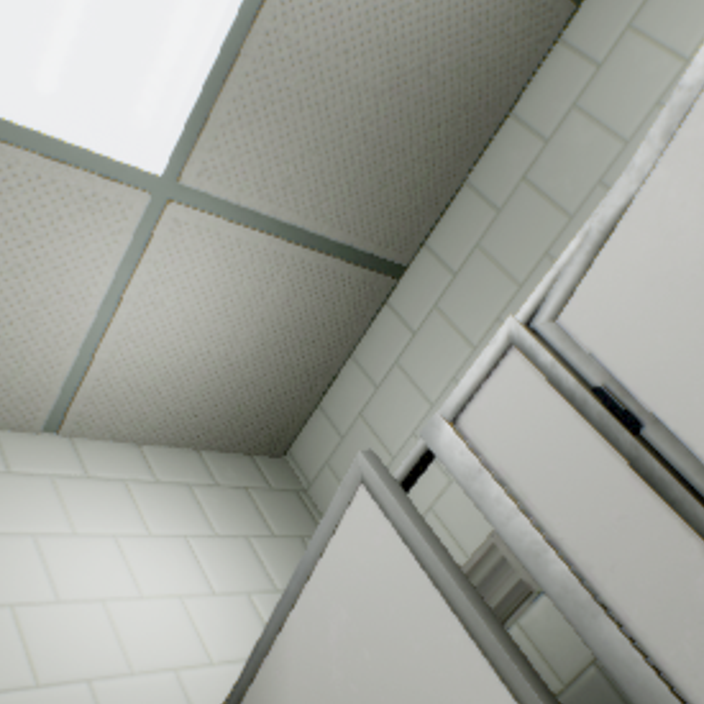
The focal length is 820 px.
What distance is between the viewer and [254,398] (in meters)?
3.02

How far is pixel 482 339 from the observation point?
2732mm

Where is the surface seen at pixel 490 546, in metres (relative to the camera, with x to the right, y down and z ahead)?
(0.44, 0.63, 2.55)

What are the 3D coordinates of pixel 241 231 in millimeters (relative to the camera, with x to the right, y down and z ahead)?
(-329, -342, 2550)

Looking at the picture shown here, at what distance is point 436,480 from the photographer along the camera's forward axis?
109 inches

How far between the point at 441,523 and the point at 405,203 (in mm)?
1070

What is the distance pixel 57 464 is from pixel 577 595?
6.38 ft

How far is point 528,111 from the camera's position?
2.77 meters

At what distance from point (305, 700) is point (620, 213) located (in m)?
0.86

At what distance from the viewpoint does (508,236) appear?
8.98ft

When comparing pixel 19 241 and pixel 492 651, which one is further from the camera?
pixel 19 241

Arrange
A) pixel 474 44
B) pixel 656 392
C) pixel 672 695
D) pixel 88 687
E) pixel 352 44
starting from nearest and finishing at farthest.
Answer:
pixel 672 695 < pixel 656 392 < pixel 88 687 < pixel 352 44 < pixel 474 44

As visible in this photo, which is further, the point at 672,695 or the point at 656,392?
the point at 656,392

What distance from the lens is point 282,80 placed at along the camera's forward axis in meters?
2.33

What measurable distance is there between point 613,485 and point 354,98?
67.5 inches

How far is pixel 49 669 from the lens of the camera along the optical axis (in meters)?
1.89

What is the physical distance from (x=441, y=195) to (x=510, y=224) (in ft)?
0.90

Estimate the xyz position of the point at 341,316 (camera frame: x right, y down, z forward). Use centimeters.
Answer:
(-3, -11, 299)

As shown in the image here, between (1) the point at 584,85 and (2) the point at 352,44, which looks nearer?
(2) the point at 352,44

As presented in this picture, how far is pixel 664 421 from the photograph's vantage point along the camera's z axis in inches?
39.6

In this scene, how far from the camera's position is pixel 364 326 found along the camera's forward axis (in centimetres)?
308

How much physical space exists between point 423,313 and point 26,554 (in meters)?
1.52

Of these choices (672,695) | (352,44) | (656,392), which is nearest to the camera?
(672,695)
